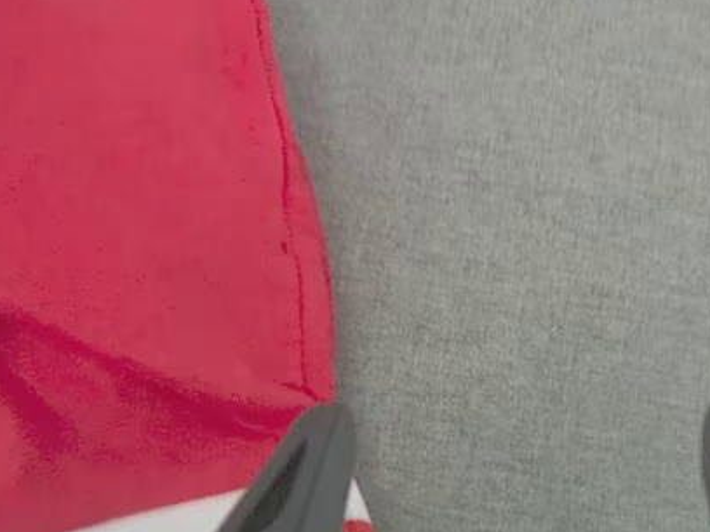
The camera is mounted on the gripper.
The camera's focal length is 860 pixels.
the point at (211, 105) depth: 17.7 cm.
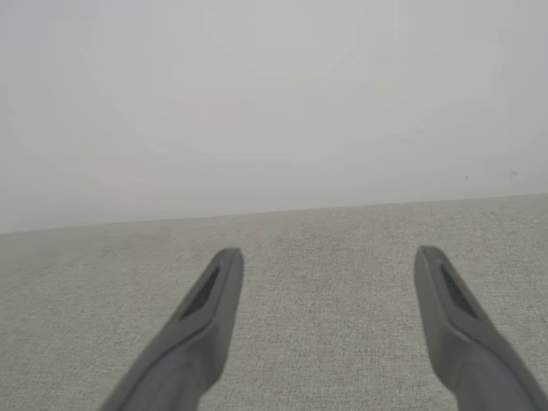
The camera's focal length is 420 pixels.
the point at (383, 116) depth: 58.6 cm.
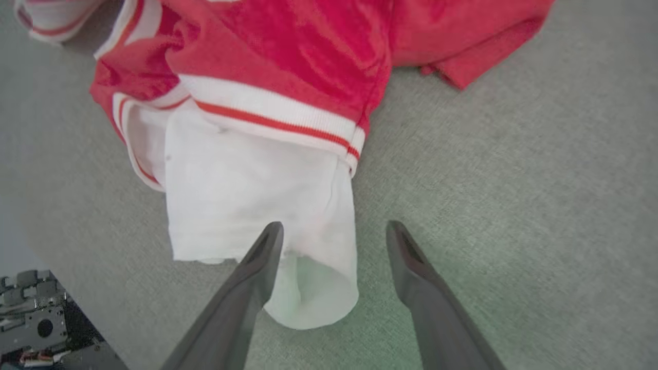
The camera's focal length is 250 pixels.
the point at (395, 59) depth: 12.4 cm.
